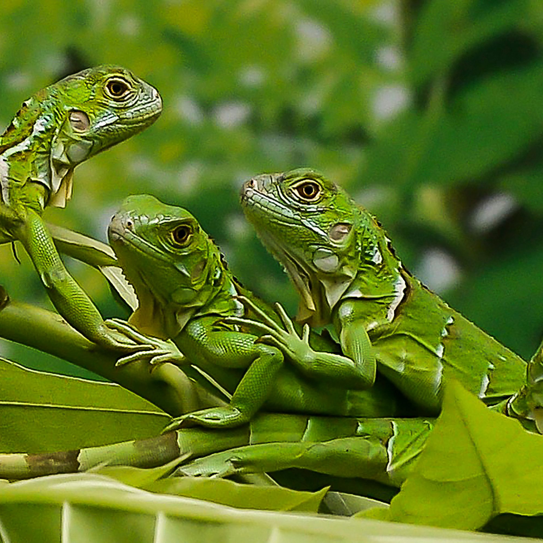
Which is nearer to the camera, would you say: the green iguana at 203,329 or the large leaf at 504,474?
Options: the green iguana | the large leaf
the large leaf
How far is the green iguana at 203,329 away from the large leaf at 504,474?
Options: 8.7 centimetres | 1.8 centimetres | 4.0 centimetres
8.7 centimetres
